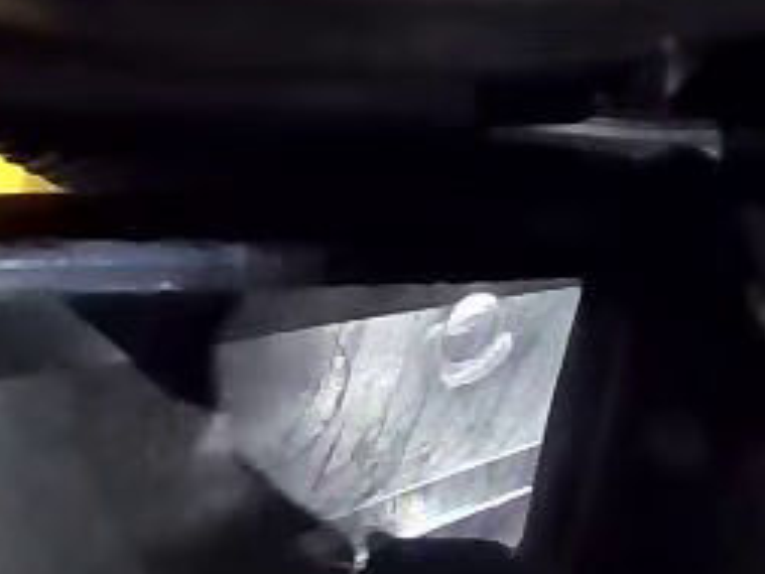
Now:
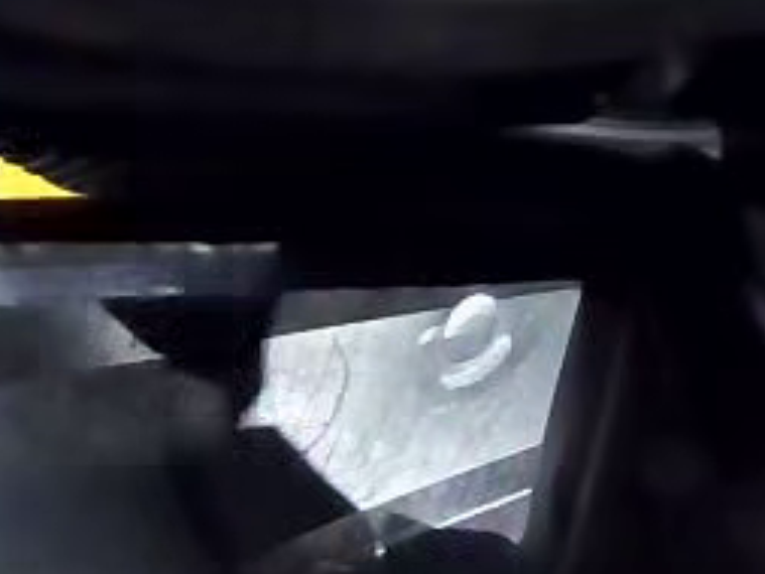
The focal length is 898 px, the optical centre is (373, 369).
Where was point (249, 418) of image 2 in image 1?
moved
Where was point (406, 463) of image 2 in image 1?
moved
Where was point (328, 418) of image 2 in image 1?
moved
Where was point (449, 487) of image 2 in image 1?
moved
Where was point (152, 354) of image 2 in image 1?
moved
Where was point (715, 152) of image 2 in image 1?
on the gripper
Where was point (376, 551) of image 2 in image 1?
moved
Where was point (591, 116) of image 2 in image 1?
on the gripper
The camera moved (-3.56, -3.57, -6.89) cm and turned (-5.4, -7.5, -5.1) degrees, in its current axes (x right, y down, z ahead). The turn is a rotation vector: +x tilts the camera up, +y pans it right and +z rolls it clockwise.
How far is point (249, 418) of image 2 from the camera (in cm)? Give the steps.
In image 1: it moved, so can't triangulate
Estimated depth: about 8.0 cm
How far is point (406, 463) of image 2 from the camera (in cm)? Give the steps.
In image 1: it moved, so can't triangulate
Estimated depth: about 9.2 cm
